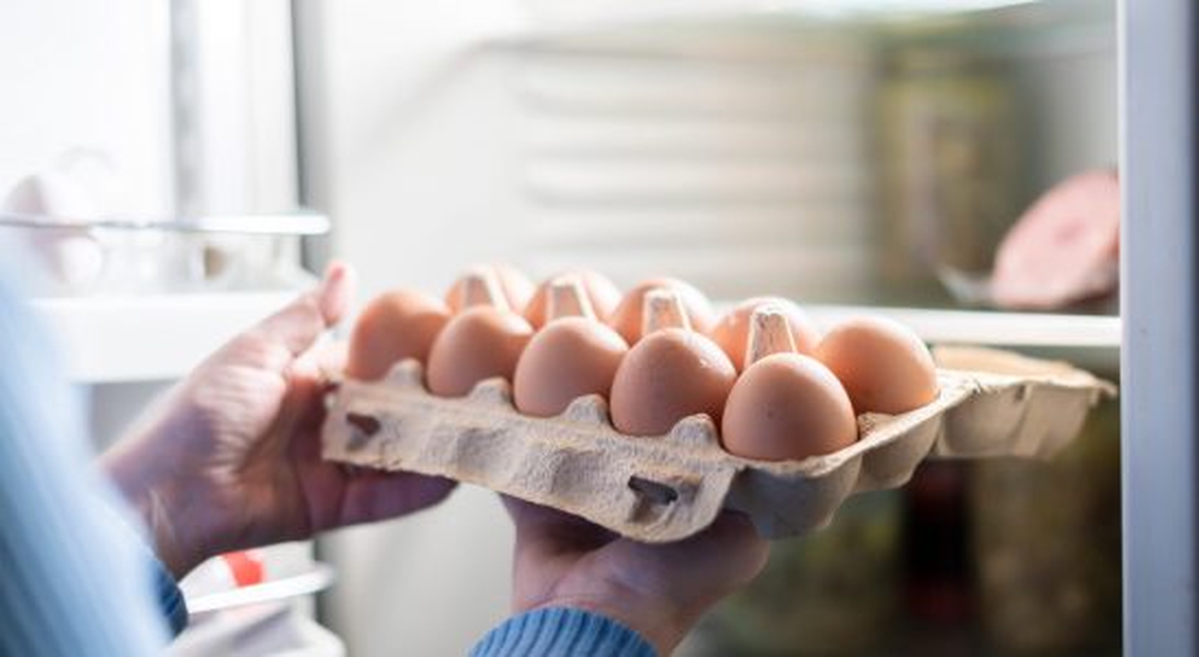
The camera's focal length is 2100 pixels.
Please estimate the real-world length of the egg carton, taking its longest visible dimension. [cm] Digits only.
27.1
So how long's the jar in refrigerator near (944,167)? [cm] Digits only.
14.4
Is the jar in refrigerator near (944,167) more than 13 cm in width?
No
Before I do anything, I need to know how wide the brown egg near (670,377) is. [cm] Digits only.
4.2
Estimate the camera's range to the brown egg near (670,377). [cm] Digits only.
73.3
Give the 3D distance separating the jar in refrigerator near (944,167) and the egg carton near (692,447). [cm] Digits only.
51.2
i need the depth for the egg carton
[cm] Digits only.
71.5
